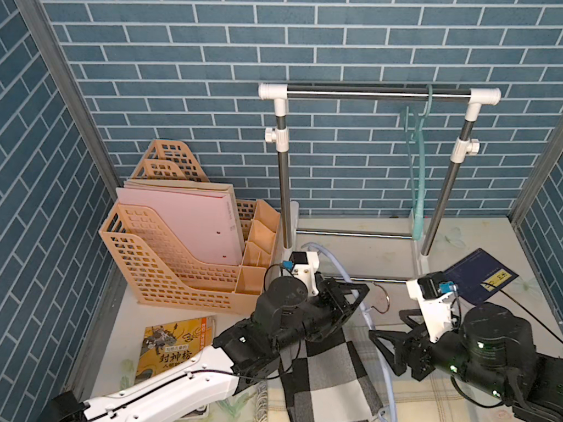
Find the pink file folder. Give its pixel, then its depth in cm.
(206, 227), 92.3 cm
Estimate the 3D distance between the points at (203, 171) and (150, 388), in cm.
73.5
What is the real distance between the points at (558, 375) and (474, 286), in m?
0.614
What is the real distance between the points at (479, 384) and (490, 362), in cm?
6.0
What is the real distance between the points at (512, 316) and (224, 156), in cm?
85.2
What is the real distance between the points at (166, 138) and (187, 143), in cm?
5.6
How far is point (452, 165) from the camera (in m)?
0.856
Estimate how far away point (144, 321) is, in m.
1.007
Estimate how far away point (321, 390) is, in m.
0.855
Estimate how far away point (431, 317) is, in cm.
56.1
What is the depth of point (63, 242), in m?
0.932
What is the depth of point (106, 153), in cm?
107.8
